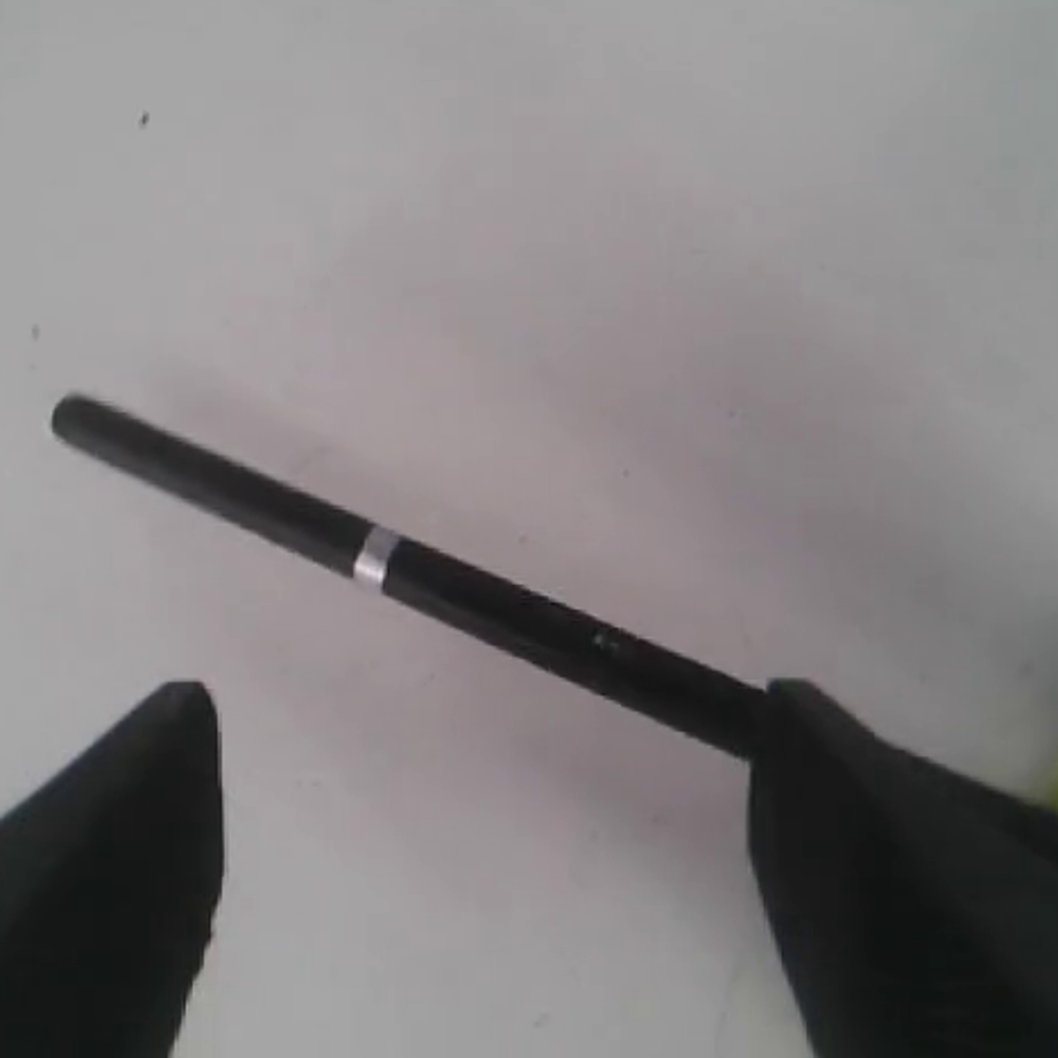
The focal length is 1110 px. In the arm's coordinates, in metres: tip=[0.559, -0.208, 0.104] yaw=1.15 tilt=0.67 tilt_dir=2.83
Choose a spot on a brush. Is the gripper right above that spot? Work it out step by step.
Brush: at (479, 599)
Going straight down, the gripper lands at: (519, 781)
Error right in the picture: about -0.005 m
Error up in the picture: about 0.025 m
Picture right, in the arm's axes = (cos(yaw), sin(yaw)) = (cos(1.15), sin(1.15)) = (0.408, 0.913)
Picture up, in the arm's axes = (-sin(yaw), cos(yaw)) = (-0.913, 0.408)
Move = error right * picture right + error up * picture up = -0.005 * (0.408, 0.913) + 0.025 * (-0.913, 0.408) = (-0.025, 0.006) m
New position = tip + move = (0.559, -0.208) + (-0.025, 0.006) = (0.534, -0.202) m
Length of the move = sqrt((-0.025)^2 + 0.006^2) = 0.026 m
Lined up (within 0.02 m)? 0.026 >= 0.02, so no
